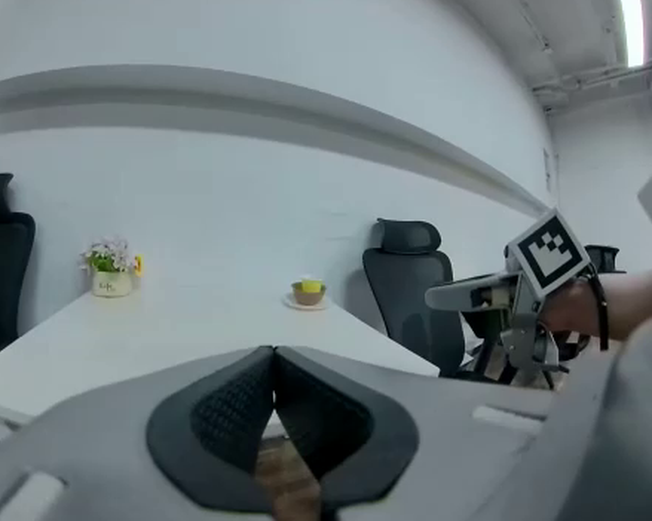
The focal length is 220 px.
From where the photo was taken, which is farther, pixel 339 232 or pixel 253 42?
pixel 339 232

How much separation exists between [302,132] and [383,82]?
433 millimetres

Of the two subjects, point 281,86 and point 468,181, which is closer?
point 281,86

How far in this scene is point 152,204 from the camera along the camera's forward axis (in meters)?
0.589

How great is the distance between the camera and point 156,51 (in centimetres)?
37.8

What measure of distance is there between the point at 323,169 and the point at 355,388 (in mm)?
912

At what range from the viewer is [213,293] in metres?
0.691

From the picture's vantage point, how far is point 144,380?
0.060 metres

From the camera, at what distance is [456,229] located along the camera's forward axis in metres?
1.428

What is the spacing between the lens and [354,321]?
0.624 meters

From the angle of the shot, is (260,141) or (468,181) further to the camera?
(468,181)

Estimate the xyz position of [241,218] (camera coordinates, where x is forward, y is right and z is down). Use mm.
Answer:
(755, -302, -150)

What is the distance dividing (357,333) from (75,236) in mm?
951

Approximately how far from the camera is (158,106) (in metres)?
0.528

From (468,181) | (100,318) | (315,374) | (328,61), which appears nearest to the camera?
(315,374)

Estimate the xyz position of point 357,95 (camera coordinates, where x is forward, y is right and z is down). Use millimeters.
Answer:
(744, 147, -623)

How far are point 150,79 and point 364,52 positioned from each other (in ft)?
2.814

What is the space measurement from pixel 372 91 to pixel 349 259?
71.7cm

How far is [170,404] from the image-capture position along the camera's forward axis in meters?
0.052

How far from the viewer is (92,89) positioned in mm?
377

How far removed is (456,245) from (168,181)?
164.2 centimetres

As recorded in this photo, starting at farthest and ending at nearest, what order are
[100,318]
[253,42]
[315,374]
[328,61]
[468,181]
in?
[468,181] → [328,61] → [253,42] → [100,318] → [315,374]

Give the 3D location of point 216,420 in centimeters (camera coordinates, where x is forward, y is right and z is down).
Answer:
(6.3, -3.5, 5.7)
